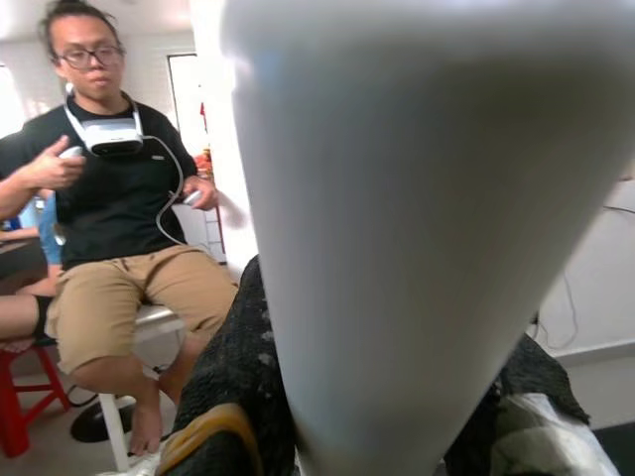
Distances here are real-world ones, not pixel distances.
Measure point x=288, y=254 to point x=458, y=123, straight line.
About 2.4 cm
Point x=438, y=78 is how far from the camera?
About 3.8 cm
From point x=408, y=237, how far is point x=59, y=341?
About 120.2 cm
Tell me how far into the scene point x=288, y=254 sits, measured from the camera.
About 5.0 cm
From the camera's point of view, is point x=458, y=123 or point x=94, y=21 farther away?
Point x=94, y=21
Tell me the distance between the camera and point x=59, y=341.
About 101.2 cm
